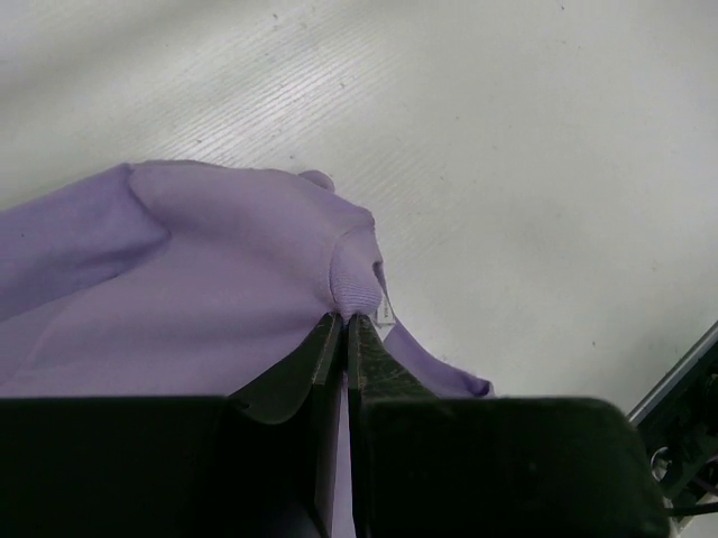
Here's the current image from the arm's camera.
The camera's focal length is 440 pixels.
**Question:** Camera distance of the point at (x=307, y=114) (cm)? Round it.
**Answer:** Approx. 29 centimeters.

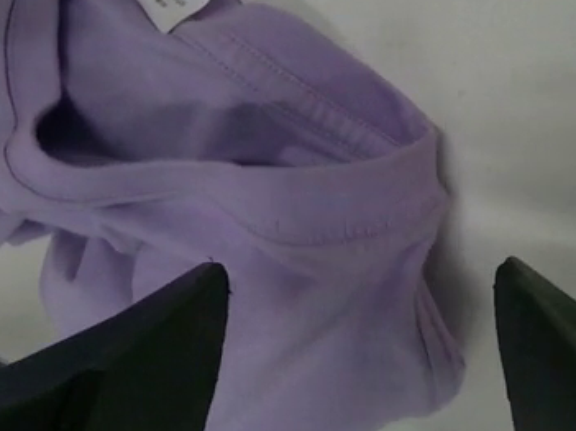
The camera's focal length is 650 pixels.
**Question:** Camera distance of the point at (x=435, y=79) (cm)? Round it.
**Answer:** Approx. 17 centimeters.

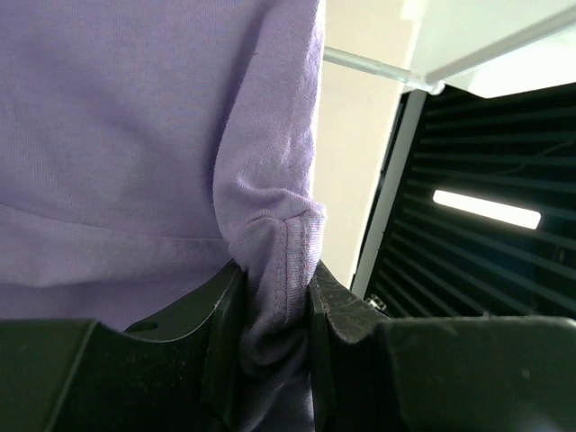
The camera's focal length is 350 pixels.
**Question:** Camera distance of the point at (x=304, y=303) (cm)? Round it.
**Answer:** Approx. 11 centimeters.

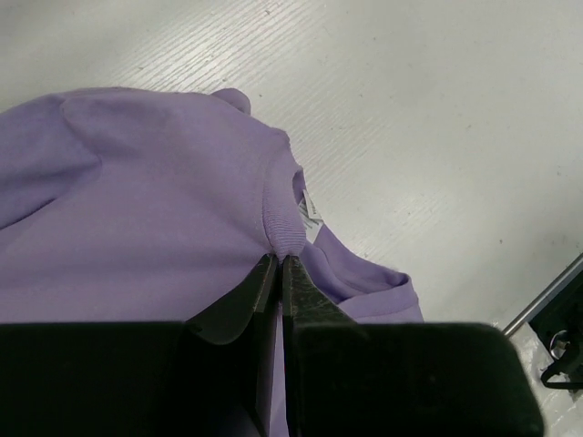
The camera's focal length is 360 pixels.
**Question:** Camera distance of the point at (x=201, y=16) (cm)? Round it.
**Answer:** Approx. 25 centimeters.

